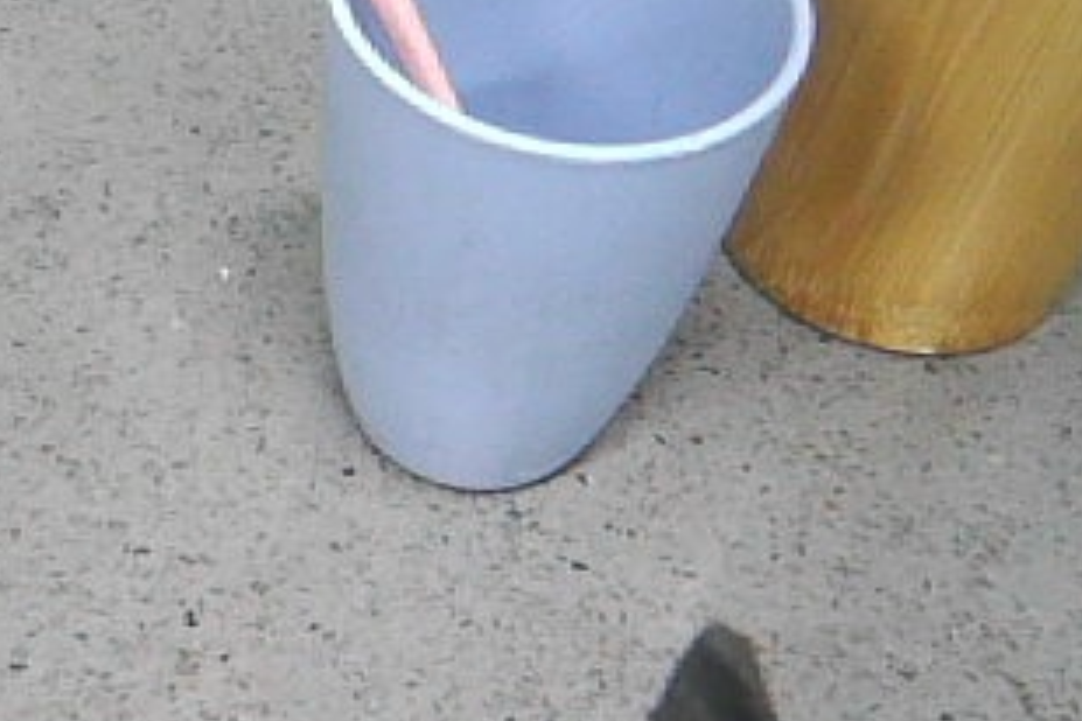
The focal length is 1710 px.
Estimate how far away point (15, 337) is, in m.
0.362
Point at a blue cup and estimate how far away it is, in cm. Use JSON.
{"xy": [519, 246], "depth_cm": 27.0}
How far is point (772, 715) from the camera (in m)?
0.104
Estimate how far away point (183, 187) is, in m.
0.392
